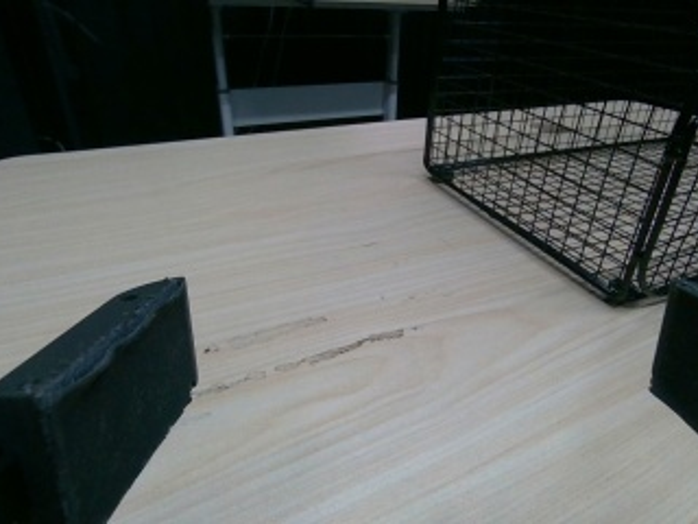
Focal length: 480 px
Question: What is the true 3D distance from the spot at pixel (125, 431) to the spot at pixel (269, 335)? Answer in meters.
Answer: Looks like 0.163 meters.

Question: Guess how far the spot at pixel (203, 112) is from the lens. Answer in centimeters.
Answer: I'd say 215.8 centimeters.

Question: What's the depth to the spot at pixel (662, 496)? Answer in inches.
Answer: It's 6.0 inches away.

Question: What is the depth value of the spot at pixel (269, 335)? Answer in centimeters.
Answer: Estimated at 23.1 centimeters.

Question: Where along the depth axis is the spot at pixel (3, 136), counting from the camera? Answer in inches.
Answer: 52.1 inches, roughly.

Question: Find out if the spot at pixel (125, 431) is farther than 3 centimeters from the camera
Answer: yes

